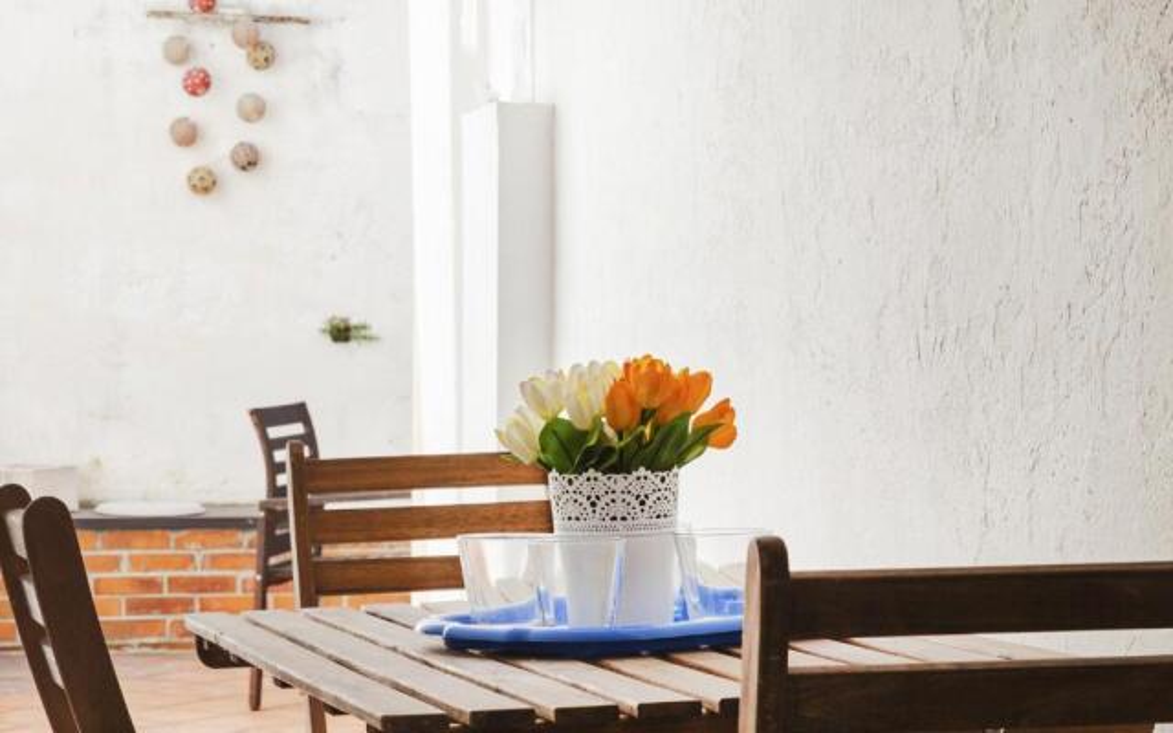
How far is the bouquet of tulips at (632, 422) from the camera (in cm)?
328.6
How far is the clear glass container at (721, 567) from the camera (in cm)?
339.9
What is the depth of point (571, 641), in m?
3.24
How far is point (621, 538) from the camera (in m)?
3.30
